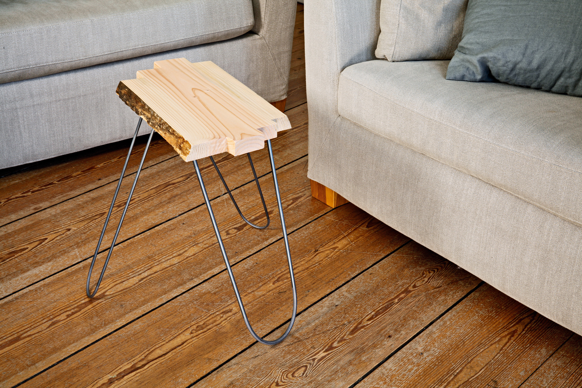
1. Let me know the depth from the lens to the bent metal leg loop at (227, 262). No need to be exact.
approx. 5 ft
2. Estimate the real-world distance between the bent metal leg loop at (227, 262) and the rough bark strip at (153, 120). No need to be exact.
approx. 1 ft
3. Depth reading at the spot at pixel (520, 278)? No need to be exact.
approx. 5 ft
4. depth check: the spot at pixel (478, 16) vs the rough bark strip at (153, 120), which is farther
the spot at pixel (478, 16)
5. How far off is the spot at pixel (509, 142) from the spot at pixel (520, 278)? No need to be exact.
approx. 1 ft
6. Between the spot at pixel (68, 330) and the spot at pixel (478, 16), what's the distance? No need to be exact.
approx. 4 ft
